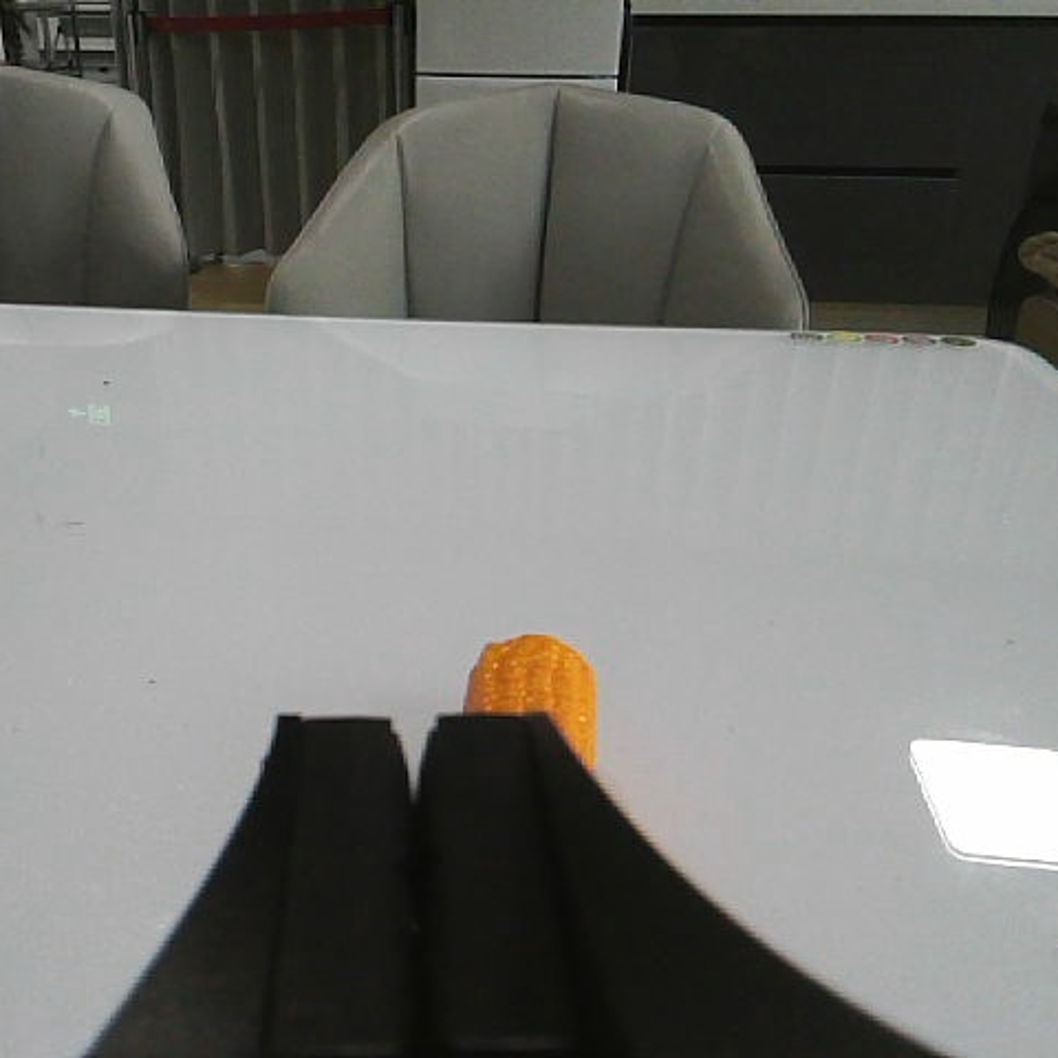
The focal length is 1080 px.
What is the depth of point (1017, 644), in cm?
46.8
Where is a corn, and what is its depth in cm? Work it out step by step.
Location: (536, 686)
Opposite edges: (479, 659), (597, 714)
Apparent span = √((597 − 479)² + (714 − 659)²) = 130 px
Physical span ≈ 4.5 cm
Depth = focal length × physical span / apparent span = 1080 × 4.5 / 130 = 37.4 cm
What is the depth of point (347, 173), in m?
1.044
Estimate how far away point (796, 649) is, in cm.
46.5
